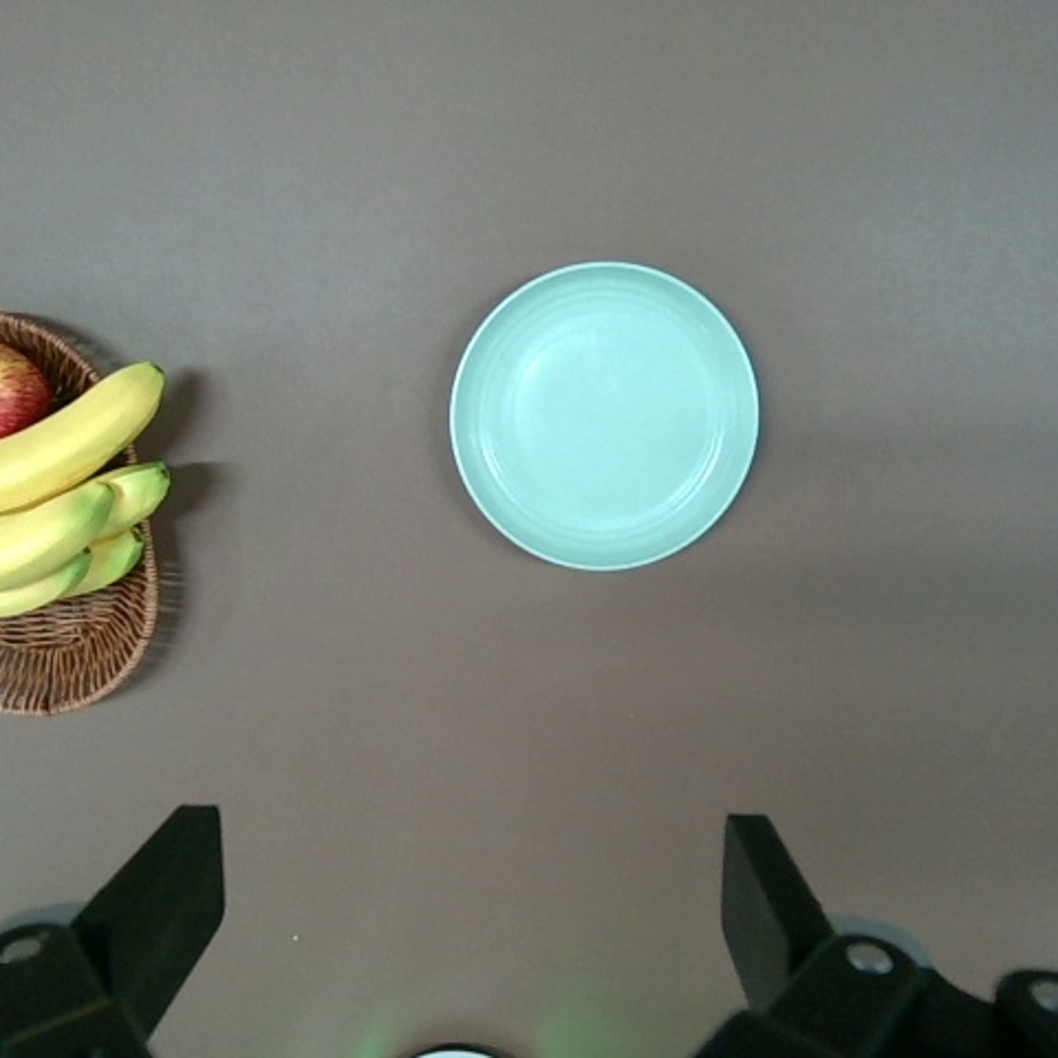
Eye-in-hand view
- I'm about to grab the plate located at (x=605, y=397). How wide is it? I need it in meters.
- roughly 0.198 metres
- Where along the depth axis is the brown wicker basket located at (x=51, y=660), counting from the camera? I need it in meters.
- About 0.615 metres.
